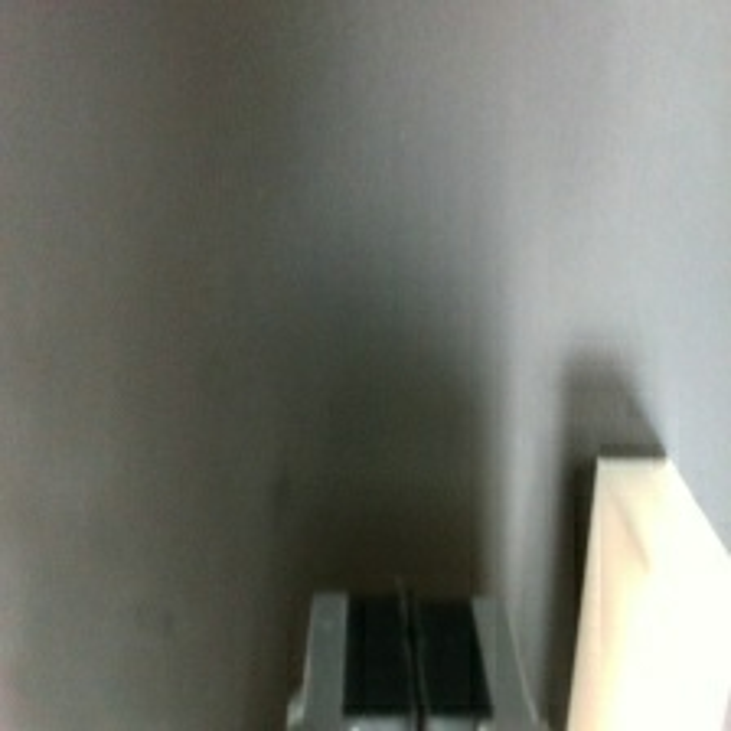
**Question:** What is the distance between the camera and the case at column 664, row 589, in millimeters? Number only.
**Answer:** 115

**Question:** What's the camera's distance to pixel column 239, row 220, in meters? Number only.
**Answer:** 0.127

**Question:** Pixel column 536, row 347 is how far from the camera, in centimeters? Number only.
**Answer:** 13.6

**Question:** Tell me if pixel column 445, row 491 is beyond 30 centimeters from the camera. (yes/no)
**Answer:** no

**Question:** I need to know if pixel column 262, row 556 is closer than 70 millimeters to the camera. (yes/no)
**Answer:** no

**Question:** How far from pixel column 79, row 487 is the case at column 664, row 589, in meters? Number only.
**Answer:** 0.148

